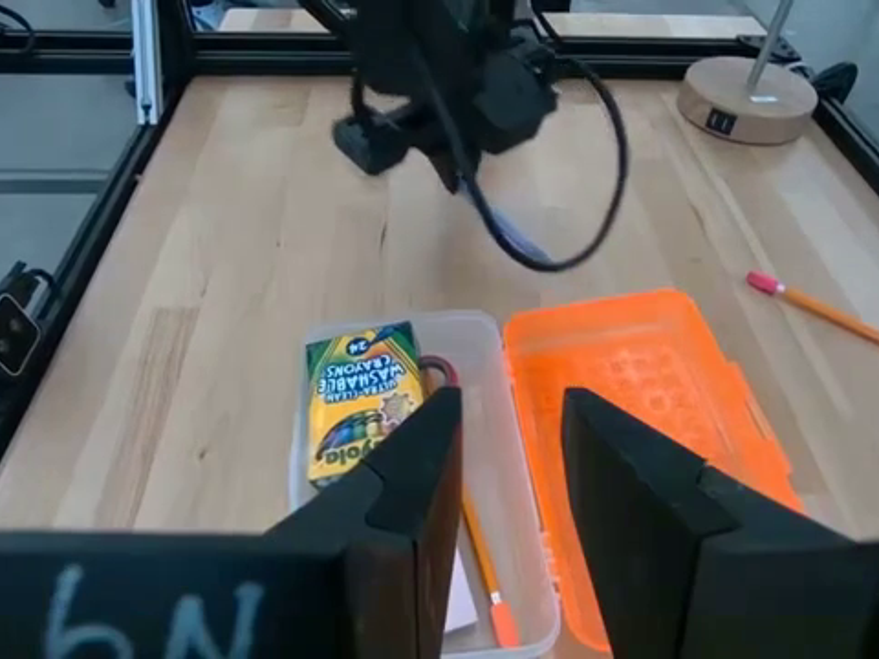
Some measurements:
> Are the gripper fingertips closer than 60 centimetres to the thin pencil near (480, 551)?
yep
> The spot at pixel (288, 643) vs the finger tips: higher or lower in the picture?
lower
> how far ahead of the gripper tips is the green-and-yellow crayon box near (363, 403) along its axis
21.6 centimetres
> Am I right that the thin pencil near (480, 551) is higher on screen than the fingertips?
nope
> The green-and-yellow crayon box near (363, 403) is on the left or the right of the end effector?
left
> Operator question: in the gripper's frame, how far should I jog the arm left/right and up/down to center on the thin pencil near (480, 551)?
right by 0.5 centimetres / down by 17.9 centimetres
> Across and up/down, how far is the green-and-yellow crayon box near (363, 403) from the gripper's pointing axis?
left by 6.3 centimetres / down by 10.9 centimetres
